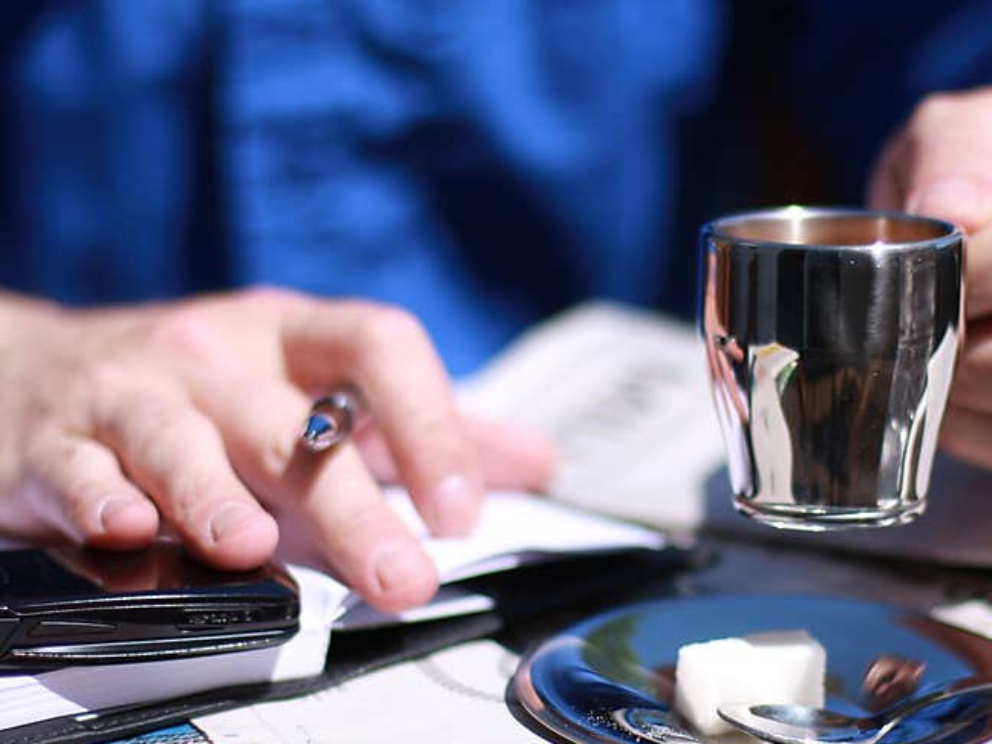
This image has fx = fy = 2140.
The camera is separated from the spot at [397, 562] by 19 inches.
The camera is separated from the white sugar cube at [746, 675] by 17 inches.
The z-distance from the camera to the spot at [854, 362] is 16 inches.
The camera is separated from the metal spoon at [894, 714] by 17 inches.
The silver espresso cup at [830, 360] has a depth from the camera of 16 inches.
